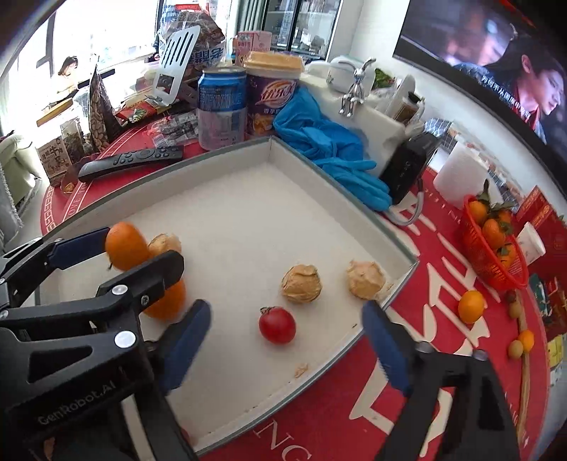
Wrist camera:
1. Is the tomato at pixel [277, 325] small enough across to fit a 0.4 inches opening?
no
